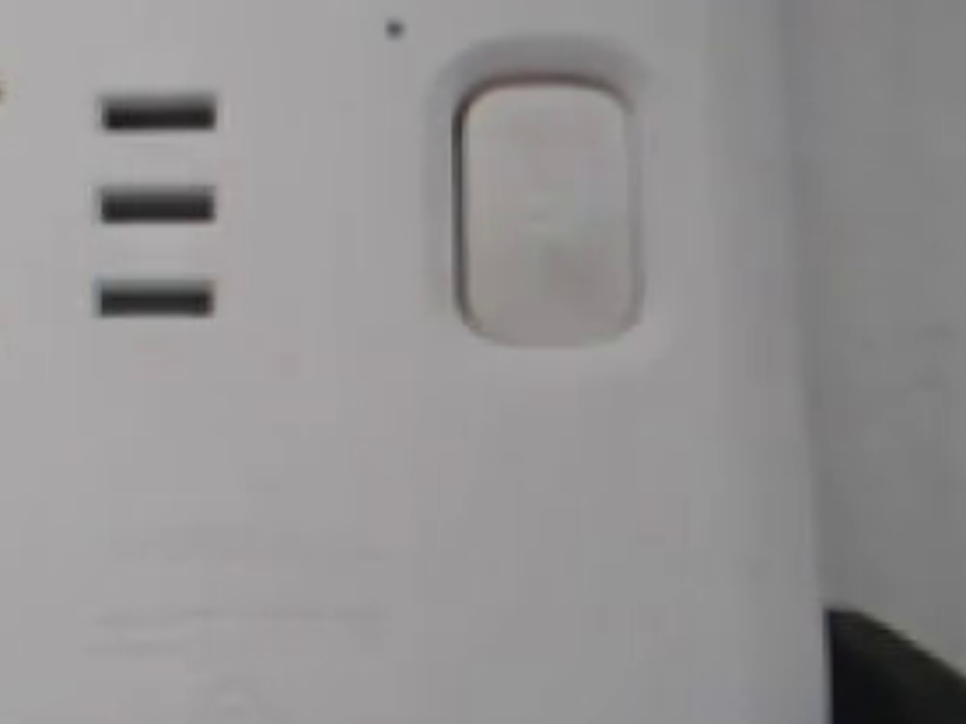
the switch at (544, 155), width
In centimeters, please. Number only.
1.1
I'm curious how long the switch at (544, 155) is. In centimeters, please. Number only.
1.7
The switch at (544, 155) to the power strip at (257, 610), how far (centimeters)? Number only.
3.4
